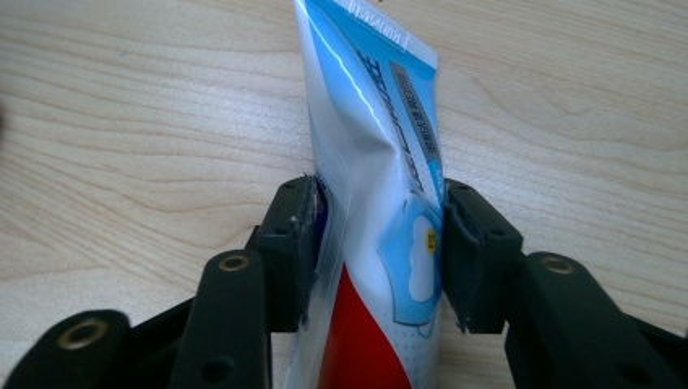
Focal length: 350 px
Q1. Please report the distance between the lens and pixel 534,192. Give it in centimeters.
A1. 11.3 cm

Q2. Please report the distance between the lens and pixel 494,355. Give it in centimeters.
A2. 10.2 cm

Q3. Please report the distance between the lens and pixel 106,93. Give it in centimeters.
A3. 12.2 cm

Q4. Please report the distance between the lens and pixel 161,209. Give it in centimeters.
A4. 11.3 cm

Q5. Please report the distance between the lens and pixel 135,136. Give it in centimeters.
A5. 11.9 cm

